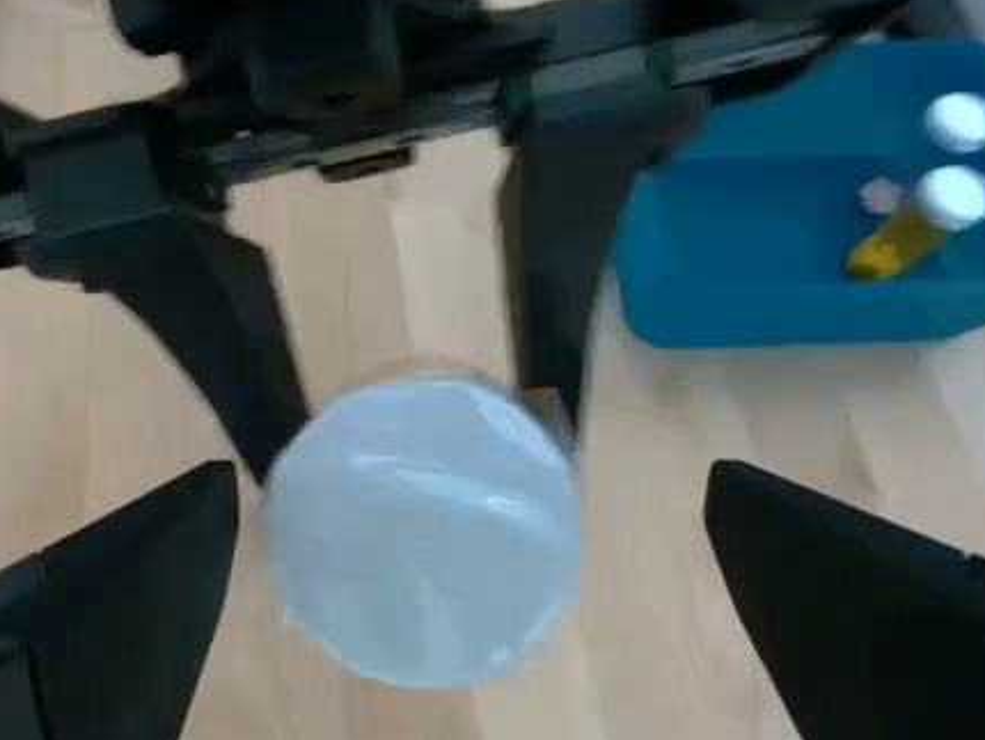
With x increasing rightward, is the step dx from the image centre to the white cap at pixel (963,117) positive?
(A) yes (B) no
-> (A) yes
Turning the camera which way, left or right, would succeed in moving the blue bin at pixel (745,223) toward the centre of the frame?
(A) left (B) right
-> (B) right
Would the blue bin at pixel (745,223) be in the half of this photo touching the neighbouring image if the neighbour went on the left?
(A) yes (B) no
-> (B) no
